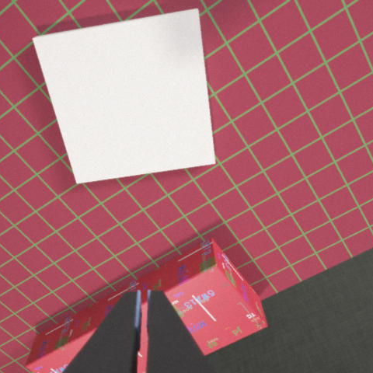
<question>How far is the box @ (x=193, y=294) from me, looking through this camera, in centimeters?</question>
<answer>25.8 cm</answer>
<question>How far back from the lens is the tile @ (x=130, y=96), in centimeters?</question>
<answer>21.5 cm</answer>
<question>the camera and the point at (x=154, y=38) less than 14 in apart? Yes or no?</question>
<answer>yes</answer>
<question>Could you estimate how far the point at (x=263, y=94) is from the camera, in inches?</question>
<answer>8.9 in</answer>
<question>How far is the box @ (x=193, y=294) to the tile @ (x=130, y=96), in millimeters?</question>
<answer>132 mm</answer>
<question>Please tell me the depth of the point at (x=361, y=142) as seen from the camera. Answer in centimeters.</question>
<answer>24.4 cm</answer>
